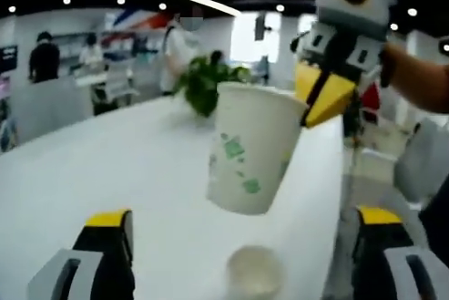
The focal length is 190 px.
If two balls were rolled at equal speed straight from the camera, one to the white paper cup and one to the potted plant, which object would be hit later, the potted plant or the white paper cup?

the potted plant

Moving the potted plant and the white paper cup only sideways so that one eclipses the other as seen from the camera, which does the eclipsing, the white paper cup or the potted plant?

the white paper cup

